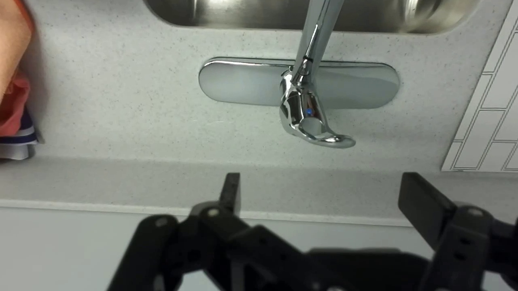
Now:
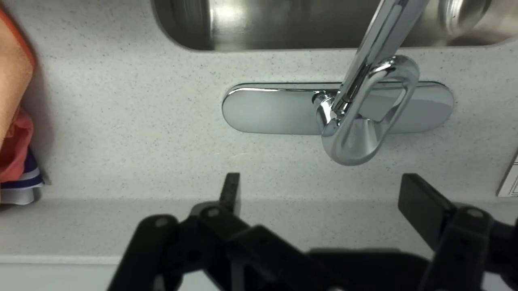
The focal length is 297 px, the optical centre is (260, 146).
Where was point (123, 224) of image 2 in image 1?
[108, 179]
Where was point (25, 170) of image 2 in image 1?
[21, 127]
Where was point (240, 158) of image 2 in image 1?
[215, 125]
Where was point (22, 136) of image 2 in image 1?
[19, 94]
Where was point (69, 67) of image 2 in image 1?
[64, 34]
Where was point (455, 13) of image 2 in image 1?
[413, 6]
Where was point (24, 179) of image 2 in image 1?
[20, 135]
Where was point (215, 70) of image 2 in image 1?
[193, 44]
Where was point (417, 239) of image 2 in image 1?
[364, 201]
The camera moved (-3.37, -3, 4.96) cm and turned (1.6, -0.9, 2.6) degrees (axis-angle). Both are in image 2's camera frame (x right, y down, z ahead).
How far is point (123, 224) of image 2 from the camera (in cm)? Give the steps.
Same point in image 1: (108, 179)
Lens distortion: small
Corrected for the turn = (108, 179) rotated by (-1.6, 0.9, -2.6) degrees = (115, 194)
Shift in y = 194 - 224 = -30 px
Pixels from centre = 194 - 146 = 48 px
Depth = (focal length · move down - pixels from centre · move ahead) / shift = (297 · (-3) - 48 · 4.96) / (-30) = (-891 - 238.08) / (-30) = -1129.08 / (-30) = 37.6 cm
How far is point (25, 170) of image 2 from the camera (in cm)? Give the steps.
Same point in image 1: (21, 127)
Lens distortion: small
Corrected for the turn = (21, 127) rotated by (-1.6, 0.9, -2.6) degrees = (28, 146)
Shift in y = 146 - 170 = -24 px
Pixels from centre = 146 - 146 = 0 px
Depth = (focal length · move down - pixels from centre · move ahead) / shift = (297 · (-3) - 0 · 4.96) / (-24) = (-891 - 0) / (-24) = -891 / (-24) = 37.1 cm
